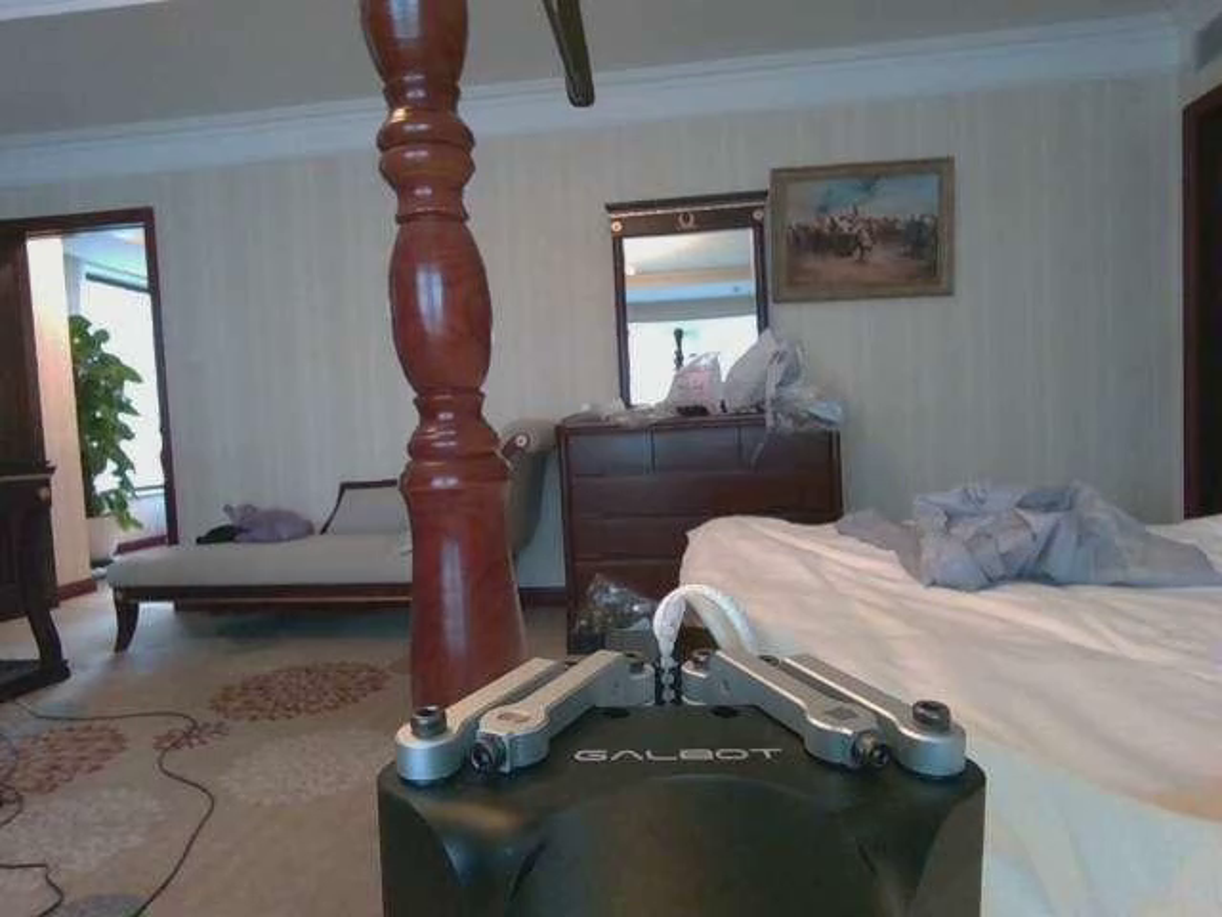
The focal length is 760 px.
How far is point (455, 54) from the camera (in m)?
0.565
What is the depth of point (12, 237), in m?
3.868
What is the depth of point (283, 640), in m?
3.189
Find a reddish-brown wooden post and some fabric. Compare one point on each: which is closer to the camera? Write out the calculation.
Reddish-brown wooden post: at (468, 639), depth ≈ 58.0 cm
Fabric: at (978, 535), depth ≈ 103.2 cm
Compare the depths: 58.0 < 103.2
Closer to the camera: reddish-brown wooden post
